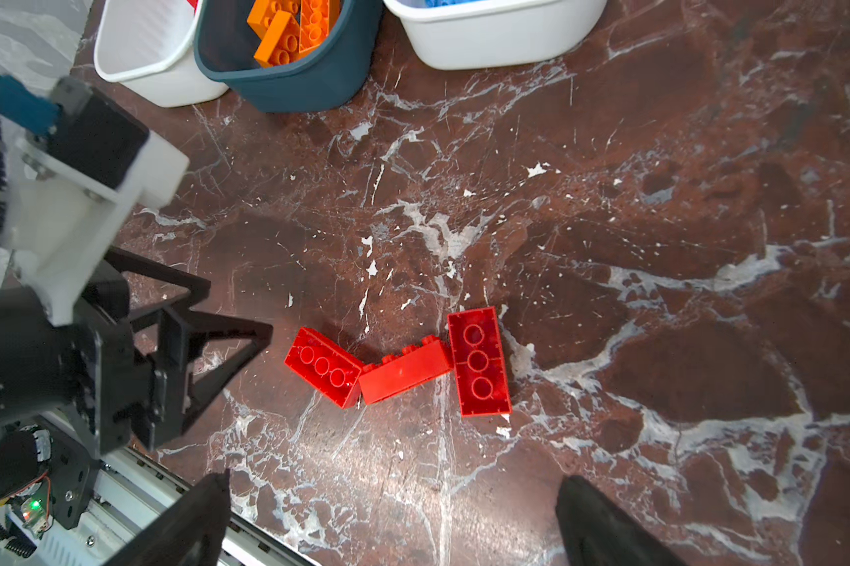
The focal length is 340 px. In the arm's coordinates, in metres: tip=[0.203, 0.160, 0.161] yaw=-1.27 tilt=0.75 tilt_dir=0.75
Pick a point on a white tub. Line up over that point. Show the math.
White tub: at (481, 33)
Going straight down, the gripper lands at: (467, 417)
Error right in the image ≈ 0.029 m
Error up in the image ≈ 0.243 m
Image right, in the arm's axes = (cos(yaw), sin(yaw)) = (cos(-1.27), sin(-1.27)) = (0.296, -0.955)
Image up, in the arm's axes = (-sin(yaw), cos(yaw)) = (0.955, 0.296)
Move = error right · image right + error up · image up = 0.029 · (0.296, -0.955) + 0.243 · (0.955, 0.296) = (0.241, 0.044) m
Goal = tip + move = (0.203, 0.160) + (0.241, 0.044) = (0.444, 0.204) m
Length of the move = √(0.241² + 0.044²) = 0.245 m
Lined up before the move (within 0.02 m)? 0.245 ≥ 0.02, so no
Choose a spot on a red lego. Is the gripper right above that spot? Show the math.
Red lego: at (475, 328)
Going straight down, the gripper lands at: (467, 417)
Error right in the image ≈ 0.011 m
Error up in the image ≈ 0.056 m
Image right, in the arm's axes = (cos(yaw), sin(yaw)) = (cos(-1.27), sin(-1.27)) = (0.296, -0.955)
Image up, in the arm's axes = (-sin(yaw), cos(yaw)) = (0.955, 0.296)
Move = error right · image right + error up · image up = 0.011 · (0.296, -0.955) + 0.056 · (0.955, 0.296) = (0.057, 0.006) m
Goal = tip + move = (0.203, 0.160) + (0.057, 0.006) = (0.260, 0.166) m
Length of the move = √(0.057² + 0.006²) = 0.057 m
Lined up (within 0.02 m)? 0.057 ≥ 0.02, so no
